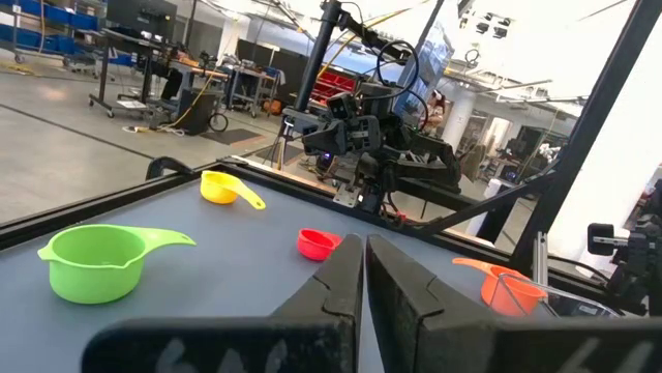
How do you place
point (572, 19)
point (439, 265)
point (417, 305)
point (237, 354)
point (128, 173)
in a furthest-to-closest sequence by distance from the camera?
point (572, 19) → point (128, 173) → point (439, 265) → point (417, 305) → point (237, 354)

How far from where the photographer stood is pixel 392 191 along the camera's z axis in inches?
29.53

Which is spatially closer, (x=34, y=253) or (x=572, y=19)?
(x=34, y=253)

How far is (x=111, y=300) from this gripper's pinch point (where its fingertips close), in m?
0.326

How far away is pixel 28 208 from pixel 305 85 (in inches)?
75.16

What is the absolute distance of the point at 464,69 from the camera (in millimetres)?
4280

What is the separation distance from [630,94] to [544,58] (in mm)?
1443

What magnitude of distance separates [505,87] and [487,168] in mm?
1054

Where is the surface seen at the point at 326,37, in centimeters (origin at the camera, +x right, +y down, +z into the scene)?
(-2.6, -51.6, 113.4)

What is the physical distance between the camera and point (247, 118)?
18.569ft

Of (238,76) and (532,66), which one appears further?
(238,76)

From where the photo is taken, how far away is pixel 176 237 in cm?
38.0

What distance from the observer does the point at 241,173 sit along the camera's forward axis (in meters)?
0.796

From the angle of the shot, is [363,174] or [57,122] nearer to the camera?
[363,174]

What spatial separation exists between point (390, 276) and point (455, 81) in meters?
4.755

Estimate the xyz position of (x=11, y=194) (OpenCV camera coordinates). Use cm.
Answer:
(-196.8, 2.6, 202.7)

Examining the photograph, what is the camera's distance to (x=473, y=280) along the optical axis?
63.9 cm

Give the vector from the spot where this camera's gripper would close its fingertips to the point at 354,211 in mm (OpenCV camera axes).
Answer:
(36, 31, 659)

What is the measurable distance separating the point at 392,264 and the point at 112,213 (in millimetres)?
512

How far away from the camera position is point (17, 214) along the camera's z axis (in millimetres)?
1858

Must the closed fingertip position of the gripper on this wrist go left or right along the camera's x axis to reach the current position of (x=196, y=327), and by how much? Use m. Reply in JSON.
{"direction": "left", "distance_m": 0.024}

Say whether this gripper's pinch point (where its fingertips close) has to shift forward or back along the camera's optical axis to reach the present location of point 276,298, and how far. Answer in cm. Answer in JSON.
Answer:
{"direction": "forward", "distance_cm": 29.8}

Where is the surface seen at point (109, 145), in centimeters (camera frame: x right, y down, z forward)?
(-221.7, -43.7, 327.6)

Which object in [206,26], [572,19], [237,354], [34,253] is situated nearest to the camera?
[237,354]

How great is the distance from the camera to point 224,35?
16.168ft

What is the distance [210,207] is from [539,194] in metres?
0.671

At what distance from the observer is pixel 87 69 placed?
219.25 inches
